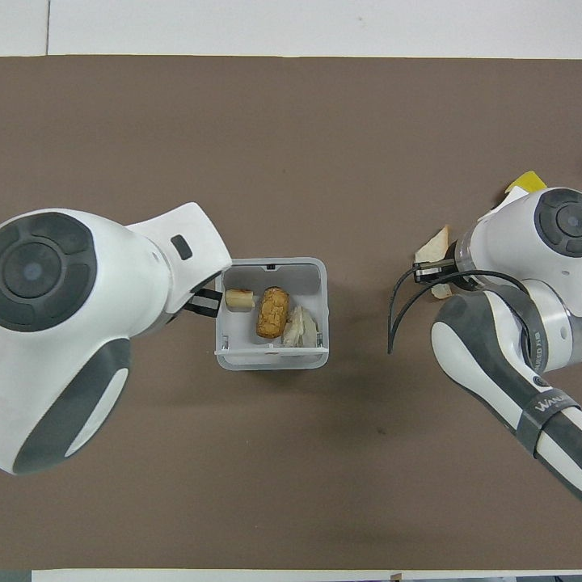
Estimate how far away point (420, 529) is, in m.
0.816
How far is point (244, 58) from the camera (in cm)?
89.7
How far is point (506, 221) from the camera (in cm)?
55.4
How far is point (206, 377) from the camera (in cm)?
84.3
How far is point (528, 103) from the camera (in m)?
0.886
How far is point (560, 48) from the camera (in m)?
0.900
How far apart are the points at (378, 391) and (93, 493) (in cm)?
45.2
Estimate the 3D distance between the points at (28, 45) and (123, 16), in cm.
16.1
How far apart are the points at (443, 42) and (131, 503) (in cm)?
87.4
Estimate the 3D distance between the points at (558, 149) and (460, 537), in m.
0.616
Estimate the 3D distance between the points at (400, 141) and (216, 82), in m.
0.310
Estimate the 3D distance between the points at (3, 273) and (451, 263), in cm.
54.8
